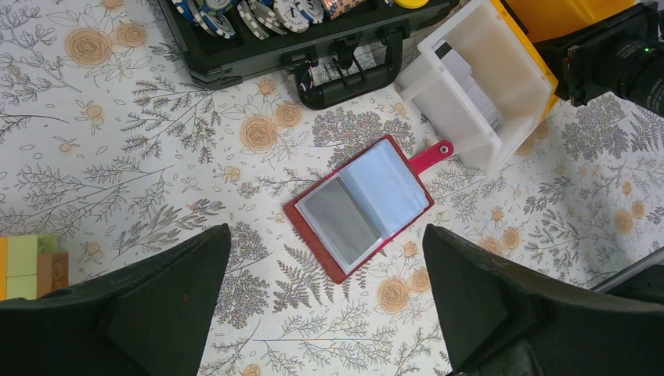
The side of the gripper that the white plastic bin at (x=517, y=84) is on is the right.
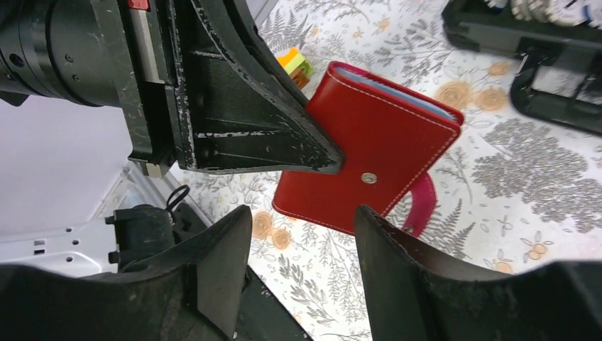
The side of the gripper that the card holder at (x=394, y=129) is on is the right.
